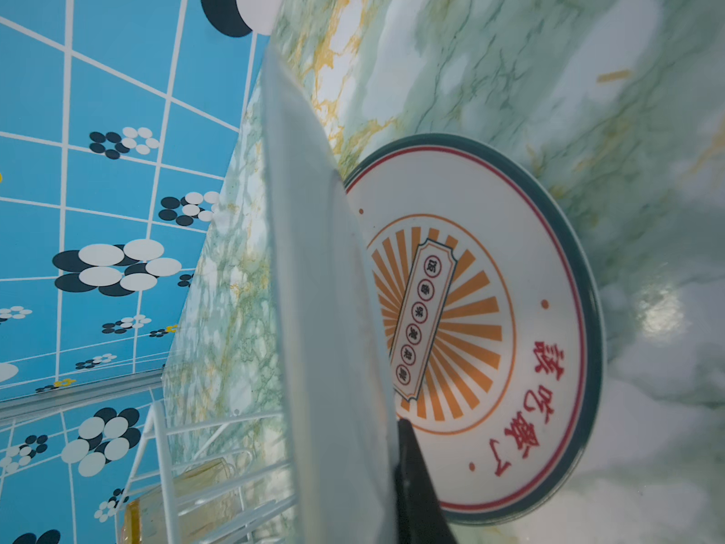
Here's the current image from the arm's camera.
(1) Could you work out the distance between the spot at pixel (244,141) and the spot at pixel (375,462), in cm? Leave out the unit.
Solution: 37.8
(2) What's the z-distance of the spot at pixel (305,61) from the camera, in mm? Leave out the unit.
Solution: 260
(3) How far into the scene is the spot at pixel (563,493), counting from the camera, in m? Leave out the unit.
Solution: 0.124
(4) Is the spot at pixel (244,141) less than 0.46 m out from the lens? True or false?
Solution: True
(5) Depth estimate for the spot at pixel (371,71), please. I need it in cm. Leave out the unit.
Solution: 19.9
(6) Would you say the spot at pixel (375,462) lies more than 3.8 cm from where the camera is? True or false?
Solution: True
